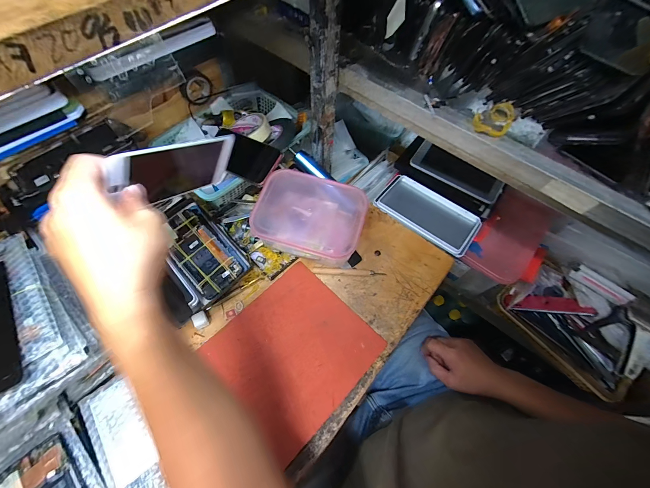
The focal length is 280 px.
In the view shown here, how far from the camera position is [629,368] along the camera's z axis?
1.529ft

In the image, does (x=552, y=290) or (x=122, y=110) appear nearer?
(x=122, y=110)

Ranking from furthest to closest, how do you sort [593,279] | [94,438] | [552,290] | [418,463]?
[552,290] → [593,279] → [94,438] → [418,463]

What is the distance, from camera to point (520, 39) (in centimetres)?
29.0

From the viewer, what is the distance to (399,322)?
0.443m

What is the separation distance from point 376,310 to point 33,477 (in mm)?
467

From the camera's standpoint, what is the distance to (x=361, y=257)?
1.633 ft

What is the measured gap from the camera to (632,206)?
0.912 feet

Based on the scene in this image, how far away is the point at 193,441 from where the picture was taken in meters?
0.228

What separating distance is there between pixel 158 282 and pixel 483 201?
0.545 meters

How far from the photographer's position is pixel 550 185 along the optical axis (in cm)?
30.6

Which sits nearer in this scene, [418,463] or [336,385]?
[418,463]

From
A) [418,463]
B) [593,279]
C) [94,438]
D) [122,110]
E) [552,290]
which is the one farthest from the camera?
[552,290]

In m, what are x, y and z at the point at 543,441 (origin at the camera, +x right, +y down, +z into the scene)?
(0.233, 0.211, 0.299)

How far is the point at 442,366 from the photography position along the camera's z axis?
0.489 m

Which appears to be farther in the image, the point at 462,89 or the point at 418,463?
the point at 462,89

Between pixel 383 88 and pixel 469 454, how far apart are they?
1.451ft

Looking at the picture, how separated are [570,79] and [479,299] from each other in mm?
491

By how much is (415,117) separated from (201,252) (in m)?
0.368

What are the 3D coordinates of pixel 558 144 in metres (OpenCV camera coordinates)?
(0.260, -0.111, 0.311)

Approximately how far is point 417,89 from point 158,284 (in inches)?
14.61

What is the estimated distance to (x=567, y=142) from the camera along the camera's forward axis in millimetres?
301

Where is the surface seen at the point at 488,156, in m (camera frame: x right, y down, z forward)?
(0.194, -0.104, 0.333)
